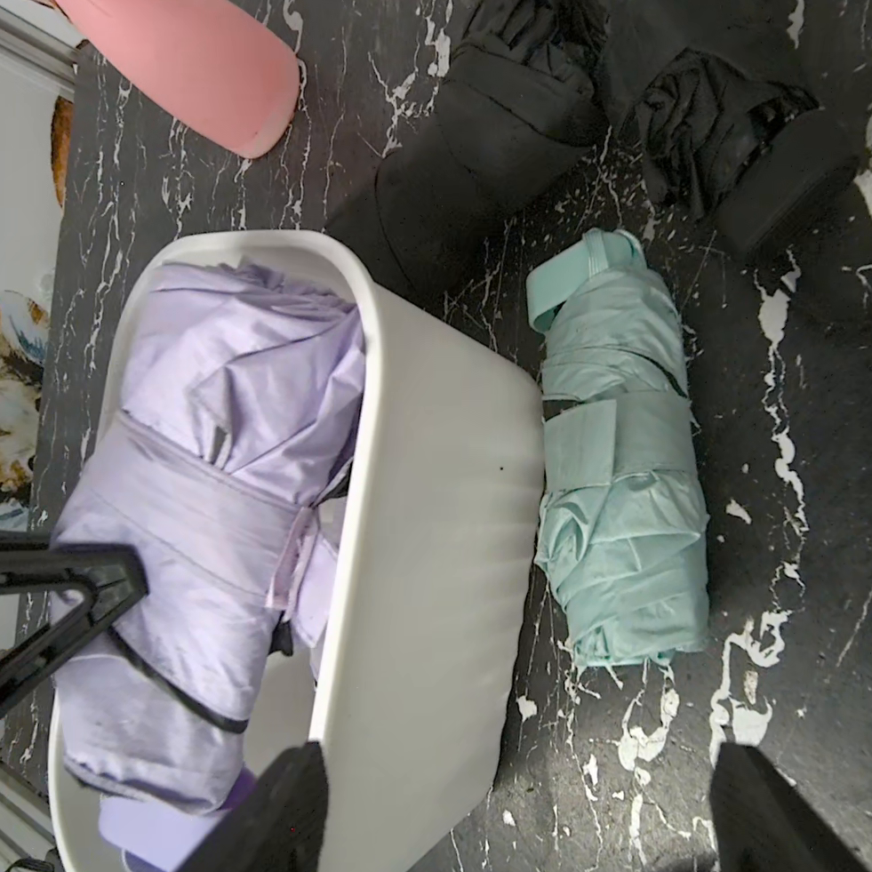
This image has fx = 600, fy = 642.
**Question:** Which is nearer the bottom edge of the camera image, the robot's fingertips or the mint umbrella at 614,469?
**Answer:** The robot's fingertips.

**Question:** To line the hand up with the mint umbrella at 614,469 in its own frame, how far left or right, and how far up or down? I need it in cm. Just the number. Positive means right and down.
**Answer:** [3.3, 2.1]

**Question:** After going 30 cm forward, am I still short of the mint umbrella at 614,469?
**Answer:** No.

